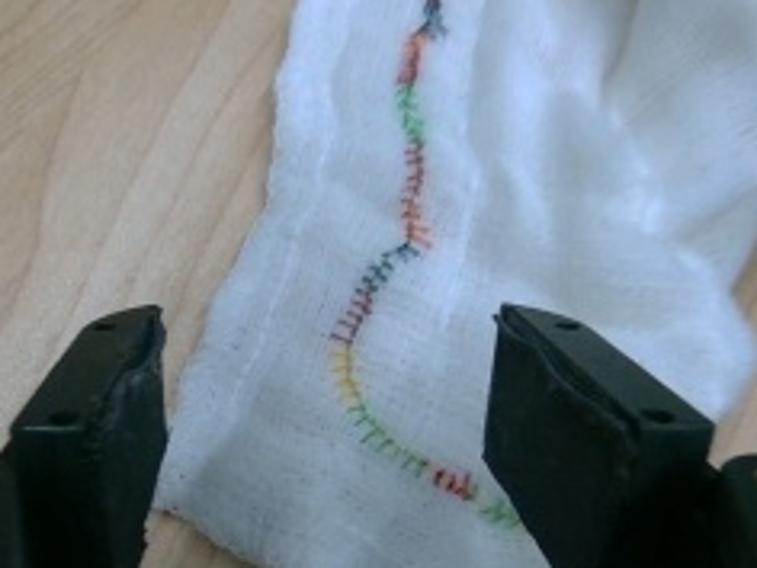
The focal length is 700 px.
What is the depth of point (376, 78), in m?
0.155
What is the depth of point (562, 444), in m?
0.083
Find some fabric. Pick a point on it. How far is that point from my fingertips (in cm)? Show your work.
Where the fingertips would meet: pixel (344, 391), depth ≈ 11.2 cm
Fabric: pixel (543, 146), depth ≈ 15.1 cm
Ahead = object depth - fingertip depth = 15.1 - 11.2 = 3.9 cm
Right of the fingertips ≈ 4.7 cm
Down from the fingertips ≈ -5.3 cm
Straight-line distance = sqrt(ahead^2 + right^2 + down^2) = sqrt(3.9^2 + 4.7^2 + (-5.3)^2) = 8.1 cm
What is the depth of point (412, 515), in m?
0.111
